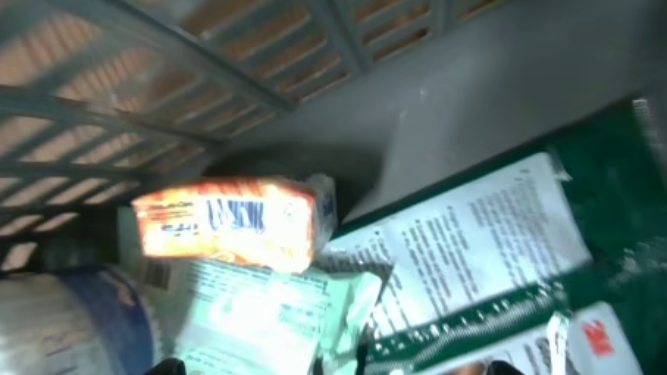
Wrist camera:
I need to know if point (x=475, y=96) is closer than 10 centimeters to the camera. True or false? false
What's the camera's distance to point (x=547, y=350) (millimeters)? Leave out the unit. 205
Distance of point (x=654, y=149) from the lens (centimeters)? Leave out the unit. 19.9
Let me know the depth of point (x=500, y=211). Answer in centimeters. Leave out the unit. 20.8
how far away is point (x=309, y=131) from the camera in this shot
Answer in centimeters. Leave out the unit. 22.4
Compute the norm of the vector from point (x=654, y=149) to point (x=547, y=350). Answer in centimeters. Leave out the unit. 9.6
